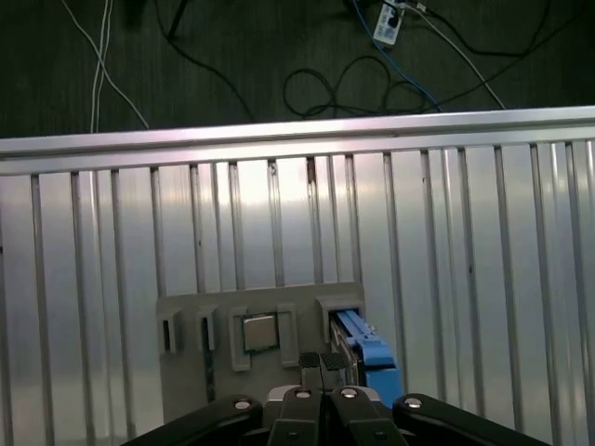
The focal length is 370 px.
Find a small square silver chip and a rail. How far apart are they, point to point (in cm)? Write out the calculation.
Small square silver chip: at (259, 331), depth ≈ 35.7 cm
Rail: at (297, 135), depth ≈ 38.1 cm
Gap across the image ≈ 19.9 cm
Depth gap = 38.1 − 35.7 = 2.4 cm
Total distance = √(gap across the image² + depth gap²) = √(19.9² + 2.4²) = 20.0 cm
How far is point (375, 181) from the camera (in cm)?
38.4
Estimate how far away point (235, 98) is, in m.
1.221
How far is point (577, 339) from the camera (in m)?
0.388
